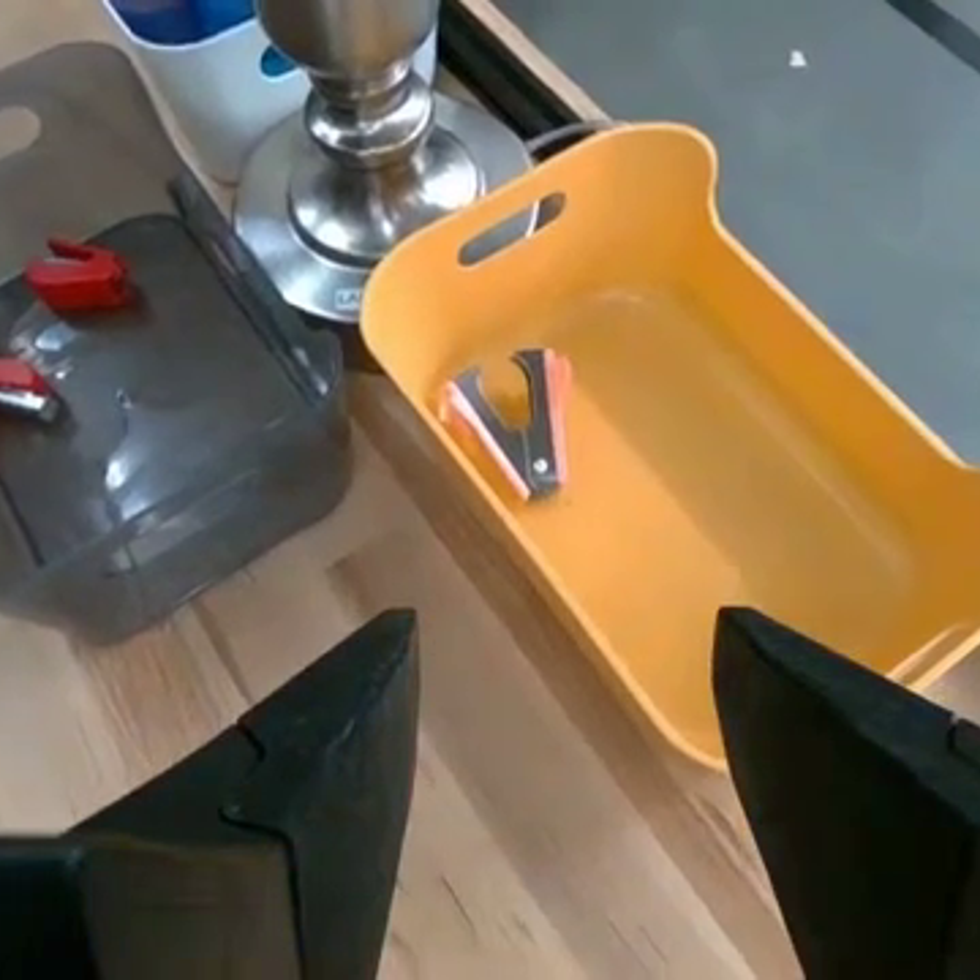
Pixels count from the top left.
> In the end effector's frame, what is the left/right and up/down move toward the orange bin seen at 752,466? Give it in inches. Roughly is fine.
right: 3 inches / down: 2 inches
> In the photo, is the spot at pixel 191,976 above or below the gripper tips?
below
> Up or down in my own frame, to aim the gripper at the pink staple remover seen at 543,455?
down
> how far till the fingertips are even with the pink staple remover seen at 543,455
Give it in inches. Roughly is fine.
approximately 9 inches
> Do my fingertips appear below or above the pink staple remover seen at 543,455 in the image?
below
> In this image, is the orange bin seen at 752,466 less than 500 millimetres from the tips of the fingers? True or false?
true
